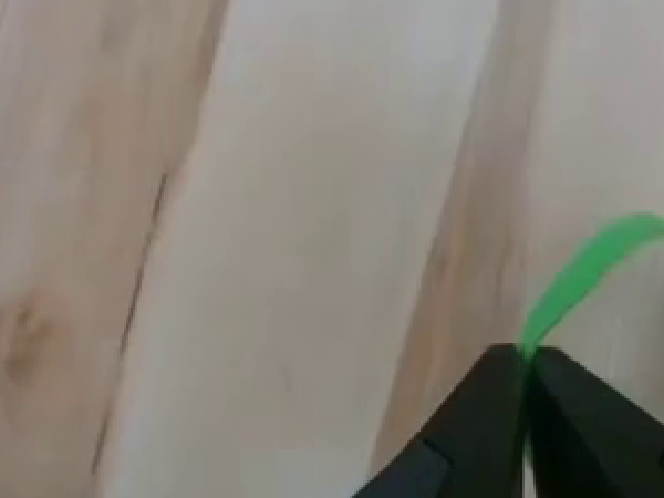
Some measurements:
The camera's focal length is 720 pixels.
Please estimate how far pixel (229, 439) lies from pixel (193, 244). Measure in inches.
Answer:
1.4 inches
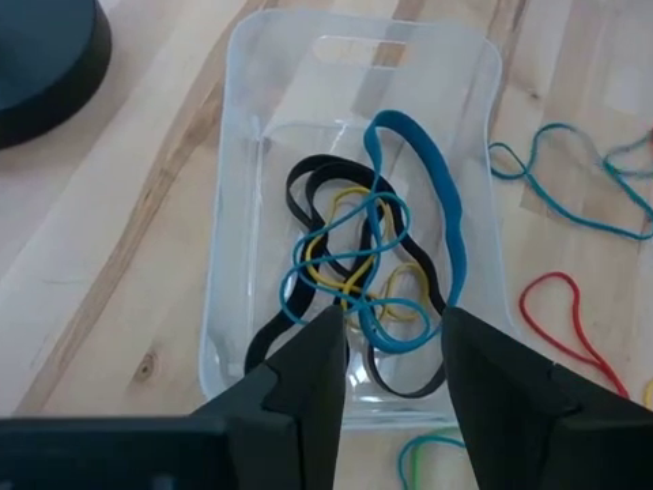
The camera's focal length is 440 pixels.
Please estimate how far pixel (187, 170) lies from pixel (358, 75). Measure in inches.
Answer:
5.3 inches
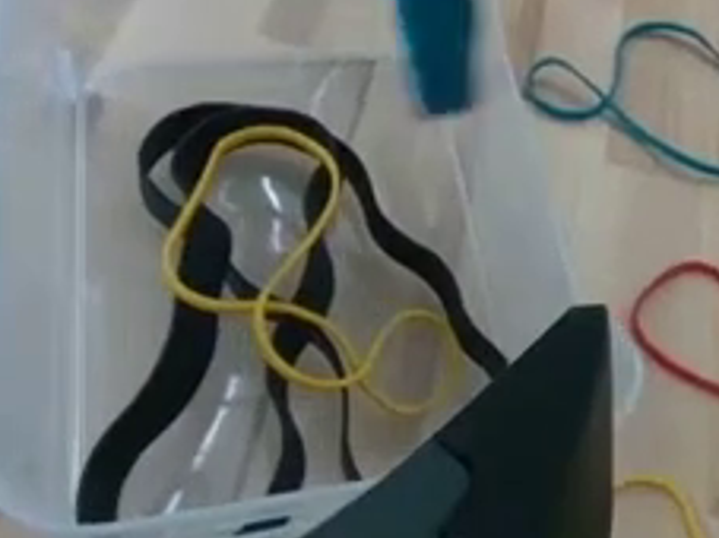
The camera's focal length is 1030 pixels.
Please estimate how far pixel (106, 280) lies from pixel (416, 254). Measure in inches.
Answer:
3.5 inches
